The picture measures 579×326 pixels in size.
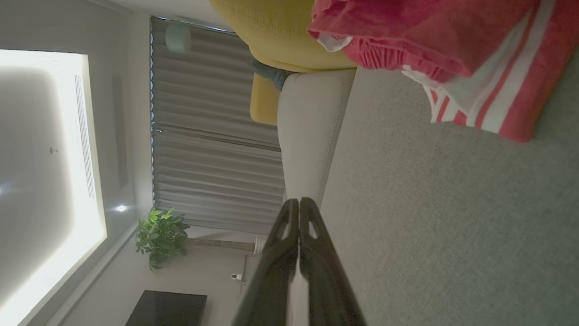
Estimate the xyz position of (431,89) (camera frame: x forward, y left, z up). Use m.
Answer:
(0.186, -0.103, 0.053)

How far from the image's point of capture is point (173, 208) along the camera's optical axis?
13.814 feet

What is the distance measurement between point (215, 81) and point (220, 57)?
12.26 inches

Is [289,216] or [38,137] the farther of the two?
[38,137]

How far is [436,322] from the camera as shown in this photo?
0.151 m

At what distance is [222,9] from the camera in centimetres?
52.2

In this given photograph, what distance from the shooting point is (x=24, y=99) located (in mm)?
2011

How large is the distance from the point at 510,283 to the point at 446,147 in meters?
0.088

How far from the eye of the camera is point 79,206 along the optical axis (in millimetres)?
2734

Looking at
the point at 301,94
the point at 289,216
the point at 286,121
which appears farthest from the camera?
the point at 286,121

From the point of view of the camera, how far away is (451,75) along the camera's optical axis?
139 mm

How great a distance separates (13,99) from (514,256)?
2877mm

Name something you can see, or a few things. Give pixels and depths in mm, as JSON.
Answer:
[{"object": "ceiling panel", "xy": [27, 186], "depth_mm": 2097}]

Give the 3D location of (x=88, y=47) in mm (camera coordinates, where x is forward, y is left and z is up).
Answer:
(2747, 2091, 1201)

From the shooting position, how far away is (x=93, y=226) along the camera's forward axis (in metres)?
2.986

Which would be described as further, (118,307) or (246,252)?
(246,252)

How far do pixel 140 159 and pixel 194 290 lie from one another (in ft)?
7.020

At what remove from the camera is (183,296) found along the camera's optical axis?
287.1 cm
